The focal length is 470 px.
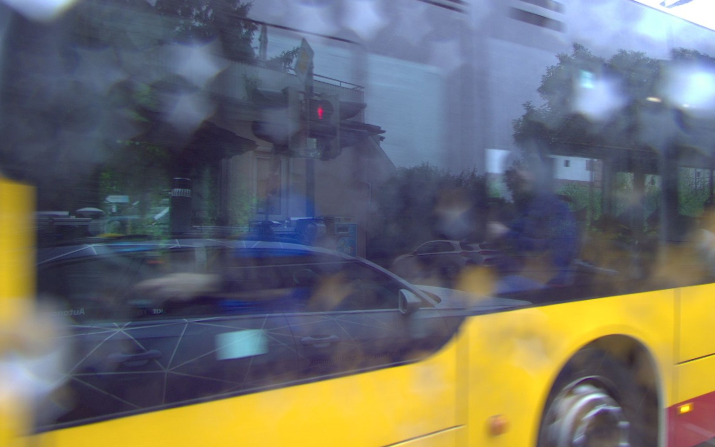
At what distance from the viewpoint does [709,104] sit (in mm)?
2562

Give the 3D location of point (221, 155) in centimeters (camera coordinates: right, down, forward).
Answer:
(-40, -19, 141)

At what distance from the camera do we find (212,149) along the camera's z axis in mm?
1361

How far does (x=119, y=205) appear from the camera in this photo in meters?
1.26

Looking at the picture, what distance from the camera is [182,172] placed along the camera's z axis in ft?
4.37

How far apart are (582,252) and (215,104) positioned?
5.90 feet

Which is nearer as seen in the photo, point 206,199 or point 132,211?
point 132,211

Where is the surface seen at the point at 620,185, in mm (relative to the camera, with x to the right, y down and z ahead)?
(3498, -478, 6064)

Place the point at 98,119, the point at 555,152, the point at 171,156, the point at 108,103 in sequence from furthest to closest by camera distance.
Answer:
the point at 555,152 > the point at 108,103 > the point at 98,119 > the point at 171,156

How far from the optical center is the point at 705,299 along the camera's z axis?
268 centimetres

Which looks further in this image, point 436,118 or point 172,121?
point 436,118

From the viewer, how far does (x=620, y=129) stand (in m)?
5.48

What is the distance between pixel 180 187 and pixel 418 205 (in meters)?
0.91

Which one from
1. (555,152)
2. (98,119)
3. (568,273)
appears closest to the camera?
(98,119)

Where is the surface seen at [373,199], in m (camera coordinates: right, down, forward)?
(0.07, -0.10, 2.05)

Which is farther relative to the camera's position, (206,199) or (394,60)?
(394,60)

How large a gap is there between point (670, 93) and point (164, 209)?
2957 mm

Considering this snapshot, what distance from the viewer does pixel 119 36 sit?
4.46ft

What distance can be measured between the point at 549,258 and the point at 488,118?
81 cm

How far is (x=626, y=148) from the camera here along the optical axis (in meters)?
5.78

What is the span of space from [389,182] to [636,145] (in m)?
5.05

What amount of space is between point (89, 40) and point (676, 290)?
2960mm

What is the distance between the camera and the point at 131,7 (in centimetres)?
124
